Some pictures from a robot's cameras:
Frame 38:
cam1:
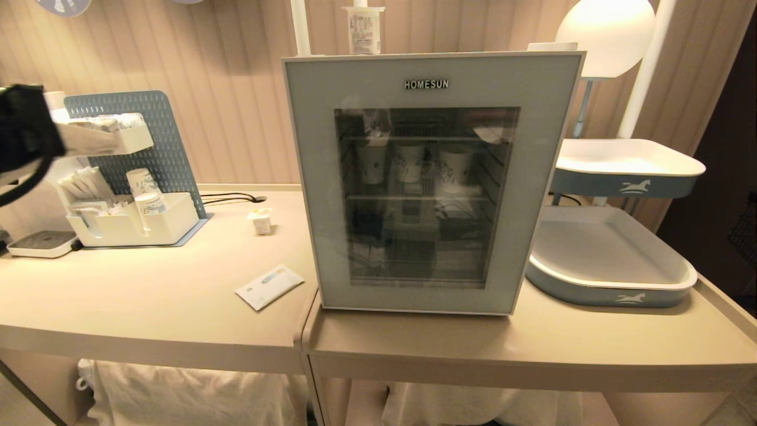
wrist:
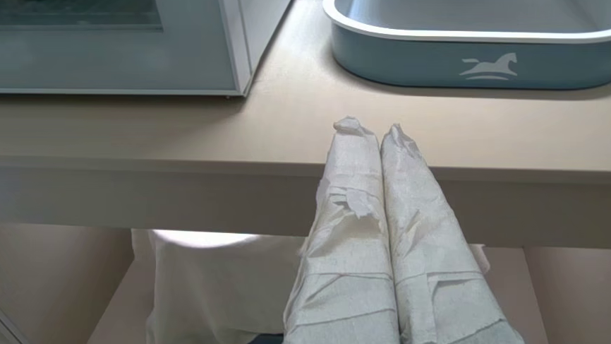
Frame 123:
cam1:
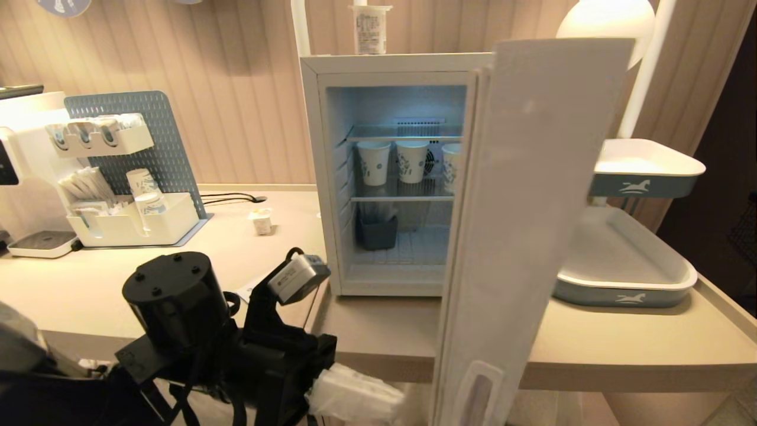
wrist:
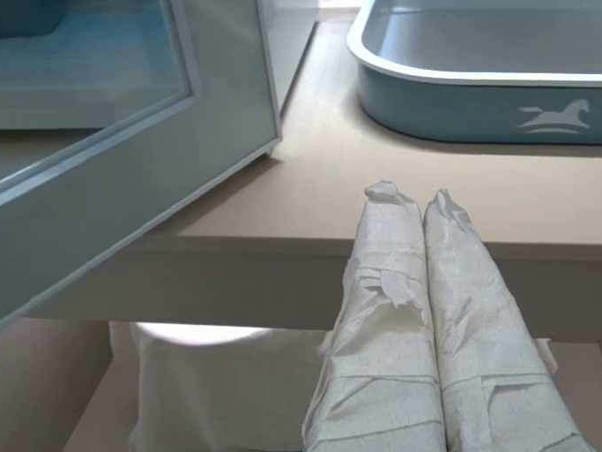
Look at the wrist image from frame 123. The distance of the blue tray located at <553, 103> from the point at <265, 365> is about 43.5 centimetres.
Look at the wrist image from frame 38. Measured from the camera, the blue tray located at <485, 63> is 44.9 centimetres away.
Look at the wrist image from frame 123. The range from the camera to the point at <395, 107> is 49.2 centimetres.
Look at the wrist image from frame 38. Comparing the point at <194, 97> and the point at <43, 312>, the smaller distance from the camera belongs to the point at <194, 97>.
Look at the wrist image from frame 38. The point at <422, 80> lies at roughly 47.4 centimetres from the camera.
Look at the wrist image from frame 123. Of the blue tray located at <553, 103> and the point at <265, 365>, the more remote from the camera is the point at <265, 365>.
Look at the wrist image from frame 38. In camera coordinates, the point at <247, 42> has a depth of 47.7 centimetres.
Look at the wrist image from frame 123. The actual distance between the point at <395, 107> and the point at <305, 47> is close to 22.0 centimetres.
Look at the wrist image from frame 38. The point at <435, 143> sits 40.5 centimetres from the camera.
